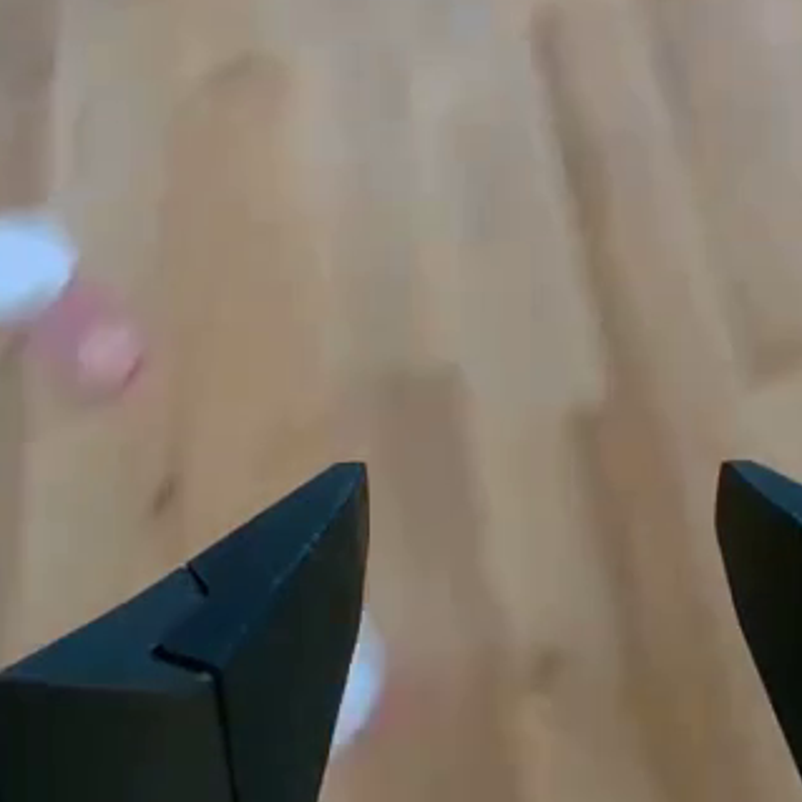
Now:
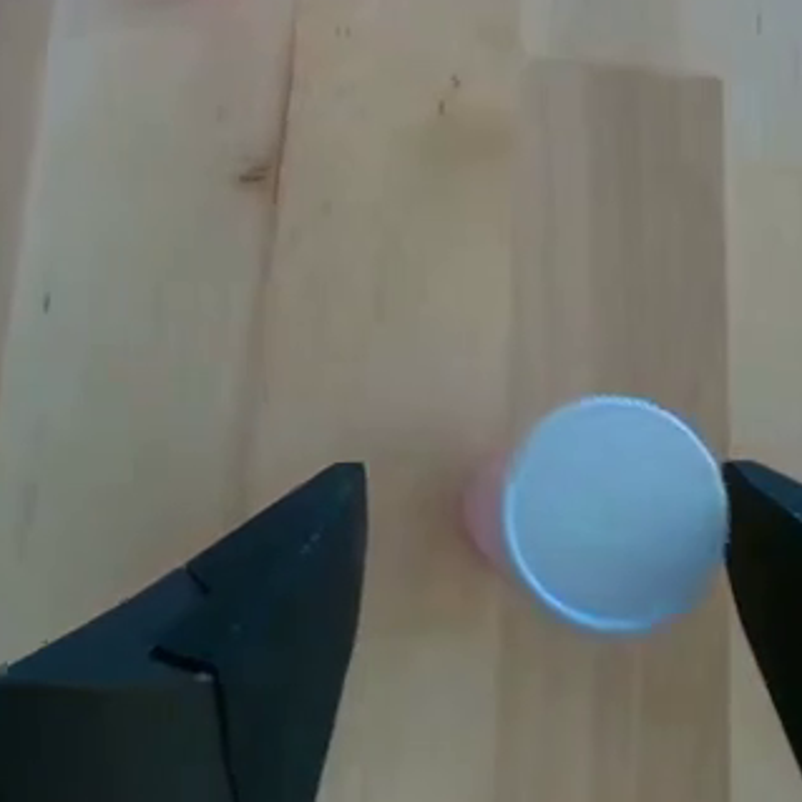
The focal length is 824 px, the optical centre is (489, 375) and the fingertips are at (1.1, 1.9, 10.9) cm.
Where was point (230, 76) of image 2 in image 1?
[141, 439]
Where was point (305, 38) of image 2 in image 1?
[186, 404]
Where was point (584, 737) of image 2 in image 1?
out of view
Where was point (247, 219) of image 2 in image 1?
[162, 527]
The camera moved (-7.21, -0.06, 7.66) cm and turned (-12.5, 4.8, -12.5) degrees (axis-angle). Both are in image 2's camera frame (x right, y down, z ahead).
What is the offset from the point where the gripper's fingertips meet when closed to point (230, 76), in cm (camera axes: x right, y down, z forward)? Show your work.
Same point in image 1: (141, 439)
Lens distortion: small
With the camera's turn undone = (141, 439) rotated by (12.5, -4.8, 12.5) degrees = (64, 169)
Parallax in x = 64 - 230 = -166 px
Pixels from centre = 64 - 489 = -425 px
Depth = (focal length * move right - pixels from centre * move ahead) / parallax = (824 * (-7.21) - (-425) * 7.66) / (-166) = (-5941.04 - (-3255.5)) / (-166) = -2685.54 / (-166) = 16.2 cm
Right of the camera = (x - centre x) * depth / focal length = (230 - 489) * 16.2 / 824 = -5.1 cm
Down from the camera = (y - centre y) * depth / focal length = (76 - 375) * 16.2 / 824 = -5.9 cm
Offset = (right, down, depth) - fingertips = (-5.1, -5.9, 16.2) - (1.1, 1.9, 10.9) = (-6.2, -7.8, 5.3) cm
Would closing now pinch that exact spot? no
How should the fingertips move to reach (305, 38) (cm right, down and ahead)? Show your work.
Same point in image 1: (186, 404)
Lens distortion: small
With the camera's turn undone = (186, 404) rotated by (12.5, -4.8, 12.5) degrees = (117, 143)
Parallax in x = 117 - 305 = -188 px
Pixels from centre = 117 - 489 = -372 px
Depth = (focal length * move right - pixels from centre * move ahead) / parallax = (824 * (-7.21) - (-372) * 7.66) / (-188) = (-5941.04 - (-2849.52)) / (-188) = -3091.52 / (-188) = 16.4 cm
Right of the camera = (x - centre x) * depth / focal length = (305 - 489) * 16.4 / 824 = -3.7 cm
Down from the camera = (y - centre y) * depth / focal length = (38 - 375) * 16.4 / 824 = -6.7 cm
Offset = (right, down, depth) - fingertips = (-3.7, -6.7, 16.4) - (1.1, 1.9, 10.9) = (-4.8, -8.6, 5.5) cm
Would closing now pinch that exact spot? no
